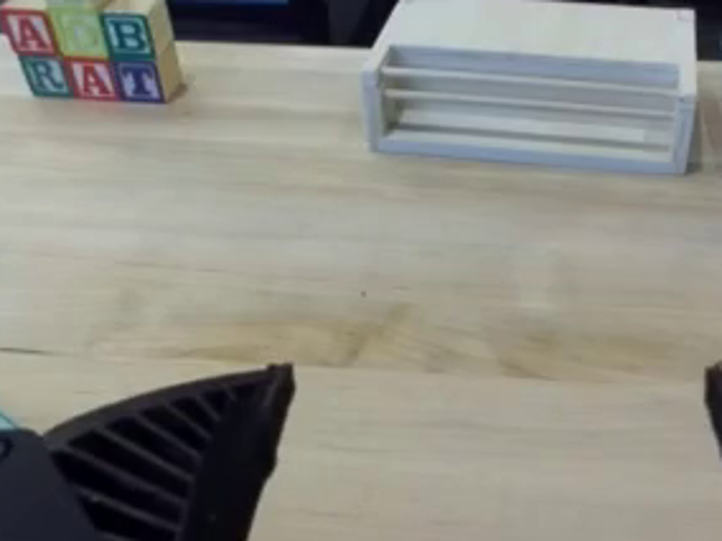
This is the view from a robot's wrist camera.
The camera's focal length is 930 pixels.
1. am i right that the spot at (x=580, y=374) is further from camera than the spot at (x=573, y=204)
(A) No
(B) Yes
(A) No
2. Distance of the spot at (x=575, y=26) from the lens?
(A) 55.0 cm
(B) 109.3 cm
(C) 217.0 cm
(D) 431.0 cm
(A) 55.0 cm
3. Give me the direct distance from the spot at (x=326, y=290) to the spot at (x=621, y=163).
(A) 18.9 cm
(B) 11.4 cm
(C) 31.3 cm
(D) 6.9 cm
(A) 18.9 cm
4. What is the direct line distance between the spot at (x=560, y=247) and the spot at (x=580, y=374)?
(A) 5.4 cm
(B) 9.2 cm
(B) 9.2 cm
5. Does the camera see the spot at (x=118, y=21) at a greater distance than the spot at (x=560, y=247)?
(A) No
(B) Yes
(B) Yes
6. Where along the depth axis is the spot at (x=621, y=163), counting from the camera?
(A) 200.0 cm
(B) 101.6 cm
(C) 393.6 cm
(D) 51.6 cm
(D) 51.6 cm
